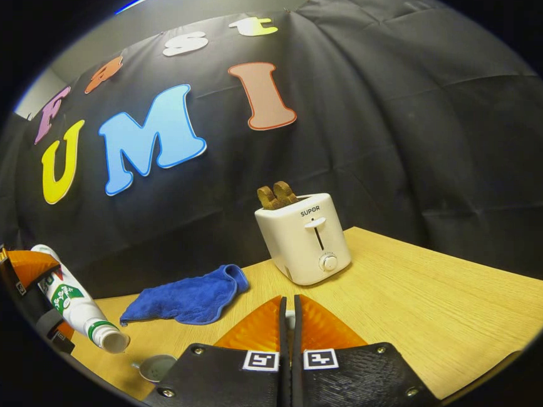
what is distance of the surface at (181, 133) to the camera 52.9 centimeters.
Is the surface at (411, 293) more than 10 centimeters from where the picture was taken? Yep.
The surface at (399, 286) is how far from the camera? 21.7 centimeters.
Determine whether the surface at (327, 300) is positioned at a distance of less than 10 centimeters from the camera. Nope.
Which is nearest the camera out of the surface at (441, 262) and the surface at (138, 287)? The surface at (441, 262).
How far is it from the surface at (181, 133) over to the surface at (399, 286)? 66.6 centimeters.
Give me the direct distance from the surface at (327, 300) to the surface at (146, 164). 59.8 centimeters.
